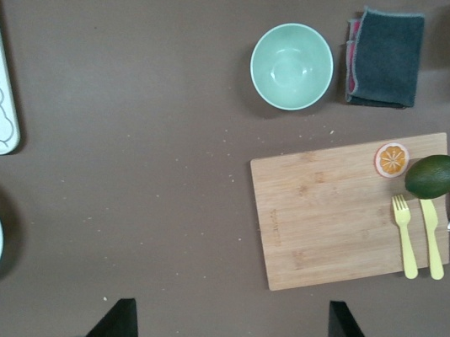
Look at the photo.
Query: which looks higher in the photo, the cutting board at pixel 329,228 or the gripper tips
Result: the cutting board at pixel 329,228
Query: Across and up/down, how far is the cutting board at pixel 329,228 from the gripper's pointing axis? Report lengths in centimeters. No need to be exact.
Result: right: 14 cm and down: 5 cm
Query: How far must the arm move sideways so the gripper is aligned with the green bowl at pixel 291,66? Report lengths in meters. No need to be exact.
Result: right: 0.07 m
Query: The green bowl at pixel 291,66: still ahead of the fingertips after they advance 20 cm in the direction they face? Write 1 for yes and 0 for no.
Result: 1
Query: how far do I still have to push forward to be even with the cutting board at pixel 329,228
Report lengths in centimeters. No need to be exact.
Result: 40 cm
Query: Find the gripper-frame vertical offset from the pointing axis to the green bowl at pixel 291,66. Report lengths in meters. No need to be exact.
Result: up: 0.21 m
